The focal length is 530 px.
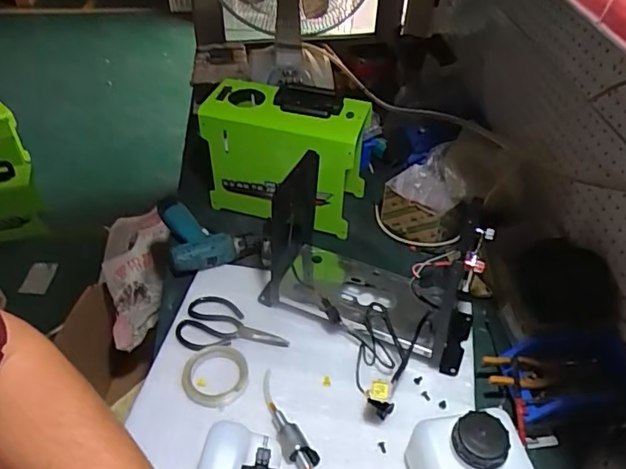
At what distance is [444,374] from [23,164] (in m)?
1.730

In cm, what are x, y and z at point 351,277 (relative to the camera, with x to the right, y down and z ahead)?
(6.9, 7.7, 95.2)

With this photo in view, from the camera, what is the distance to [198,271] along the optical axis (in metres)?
0.967

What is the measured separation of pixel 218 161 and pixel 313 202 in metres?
0.202

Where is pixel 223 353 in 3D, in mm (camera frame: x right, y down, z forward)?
(-143, 192, 852)

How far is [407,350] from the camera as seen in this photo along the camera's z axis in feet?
2.785

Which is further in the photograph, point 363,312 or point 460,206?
point 460,206

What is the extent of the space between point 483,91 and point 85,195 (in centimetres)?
156.1

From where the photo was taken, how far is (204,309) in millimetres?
917

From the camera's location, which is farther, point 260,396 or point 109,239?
point 109,239

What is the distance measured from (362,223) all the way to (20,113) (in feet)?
6.068

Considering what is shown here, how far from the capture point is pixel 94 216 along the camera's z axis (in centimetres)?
198.7

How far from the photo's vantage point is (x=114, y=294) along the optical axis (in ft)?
4.422

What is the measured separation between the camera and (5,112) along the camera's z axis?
6.543 feet

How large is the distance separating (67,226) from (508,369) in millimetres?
1650

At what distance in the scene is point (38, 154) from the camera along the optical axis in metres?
2.250

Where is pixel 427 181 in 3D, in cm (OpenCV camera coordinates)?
(22.7, -10.5, 104.4)

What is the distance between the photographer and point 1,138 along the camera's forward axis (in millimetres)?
1918

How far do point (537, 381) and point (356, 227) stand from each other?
46.7cm

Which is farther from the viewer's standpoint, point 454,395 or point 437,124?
point 437,124

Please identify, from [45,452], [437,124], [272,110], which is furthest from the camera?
[437,124]

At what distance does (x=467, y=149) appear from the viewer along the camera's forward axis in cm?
102.7

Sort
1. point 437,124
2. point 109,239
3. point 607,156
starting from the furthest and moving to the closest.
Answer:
point 109,239
point 437,124
point 607,156
